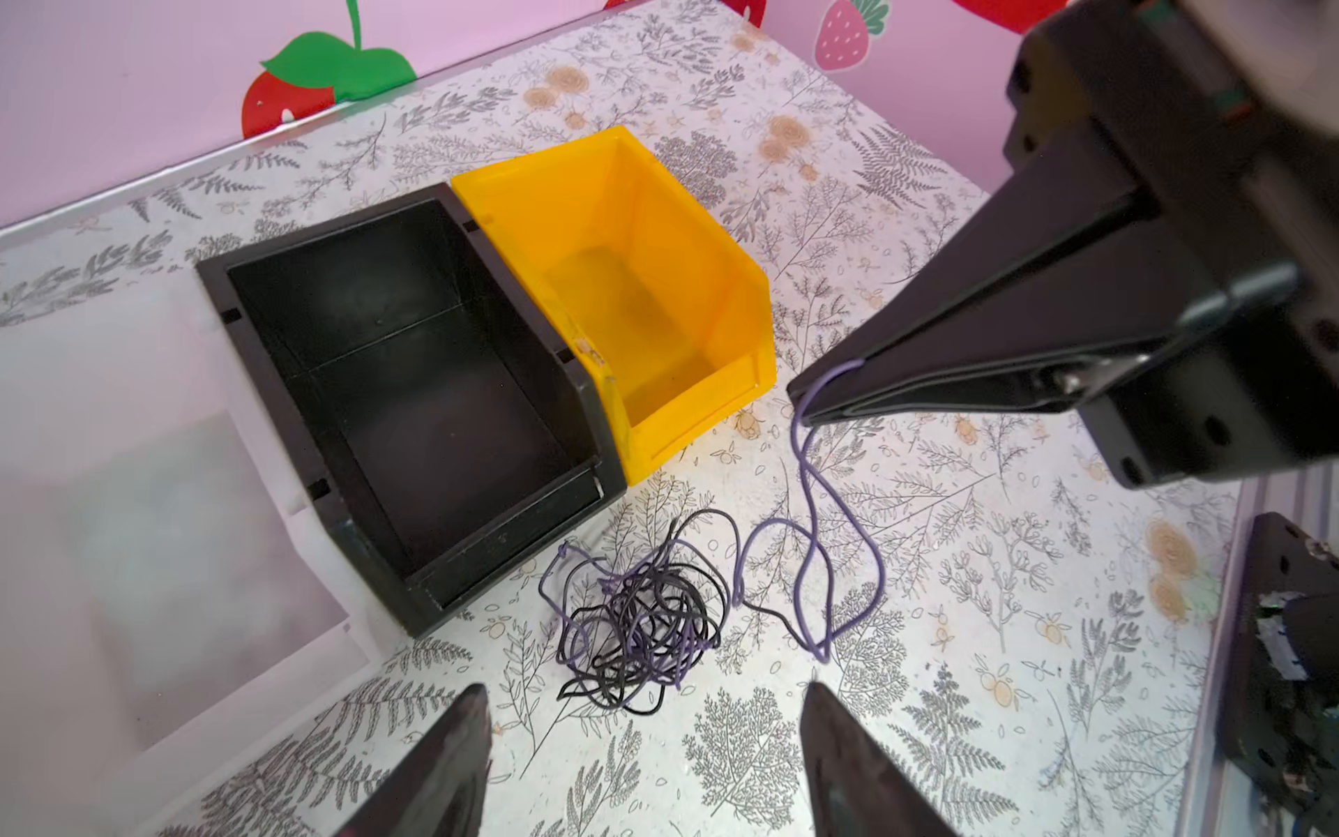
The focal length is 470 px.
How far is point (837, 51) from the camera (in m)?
0.53
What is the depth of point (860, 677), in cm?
25.6
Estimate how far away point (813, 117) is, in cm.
46.3
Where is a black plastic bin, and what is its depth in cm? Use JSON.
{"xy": [429, 396], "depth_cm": 27.8}
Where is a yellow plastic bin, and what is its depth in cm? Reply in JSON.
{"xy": [644, 283], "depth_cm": 33.9}
